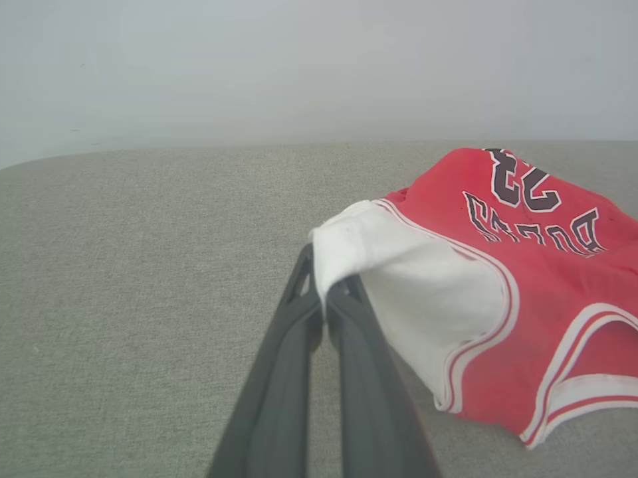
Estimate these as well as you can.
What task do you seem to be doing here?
You seem to be picking up or spreading out a piece of clothing on a grey surface.
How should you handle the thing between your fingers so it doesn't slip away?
Keep a firm grip and move slowly
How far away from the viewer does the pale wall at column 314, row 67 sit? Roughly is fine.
I'd say 517 mm.
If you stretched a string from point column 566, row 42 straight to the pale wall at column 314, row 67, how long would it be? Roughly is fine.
I get 440 mm.
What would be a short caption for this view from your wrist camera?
Gripper holding a red jersey
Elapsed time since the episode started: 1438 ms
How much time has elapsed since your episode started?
1438 ms
